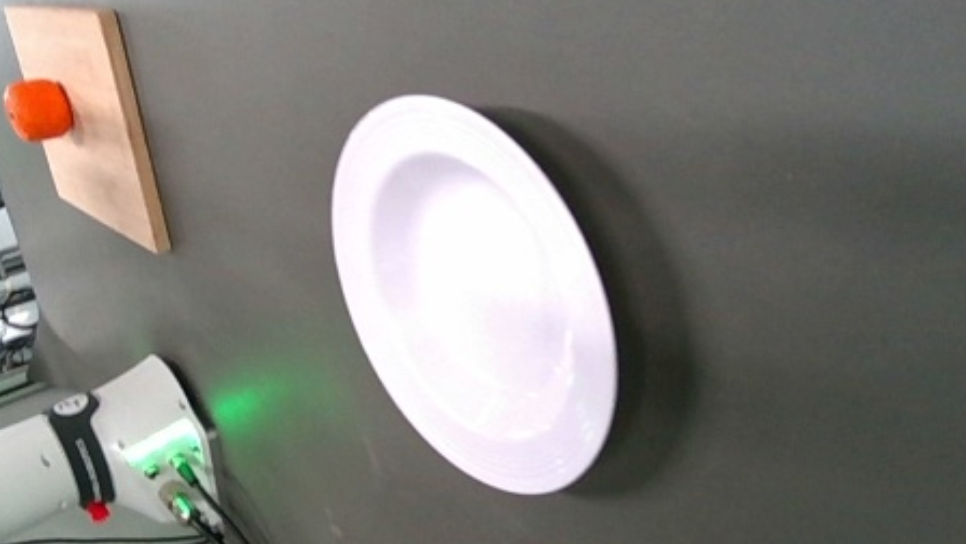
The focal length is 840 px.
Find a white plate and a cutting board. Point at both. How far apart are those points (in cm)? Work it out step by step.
White plate: at (473, 294), depth ≈ 46.4 cm
Cutting board: at (65, 46), depth ≈ 84.6 cm
Gap across the image ≈ 47.4 cm
Depth gap = 84.6 − 46.4 = 38.2 cm
Distance = √(gap across the image² + depth gap²) = √(47.4² + 38.2²) = 60.9 cm
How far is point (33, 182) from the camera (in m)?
1.211
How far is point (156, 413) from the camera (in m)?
0.936
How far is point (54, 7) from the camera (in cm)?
85.1
